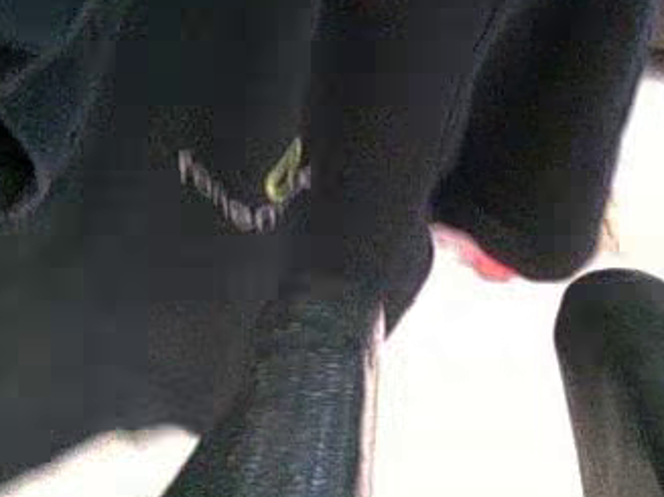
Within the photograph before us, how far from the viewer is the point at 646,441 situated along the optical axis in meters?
0.068

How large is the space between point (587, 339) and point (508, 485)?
29.64 inches

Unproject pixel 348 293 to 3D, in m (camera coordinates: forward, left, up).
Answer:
(0.081, -0.002, -0.004)

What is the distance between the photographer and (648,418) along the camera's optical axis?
69mm

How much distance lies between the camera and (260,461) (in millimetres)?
61

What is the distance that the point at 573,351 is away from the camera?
0.095 m

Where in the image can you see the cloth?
(165, 86)

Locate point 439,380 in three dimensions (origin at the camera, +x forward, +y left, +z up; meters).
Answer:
(0.860, -0.114, -0.140)

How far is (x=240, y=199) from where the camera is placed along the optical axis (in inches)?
11.10

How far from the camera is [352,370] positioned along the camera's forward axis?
0.234 ft

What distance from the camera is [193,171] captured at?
275 millimetres

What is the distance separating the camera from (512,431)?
2.703 feet

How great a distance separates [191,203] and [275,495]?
0.239m
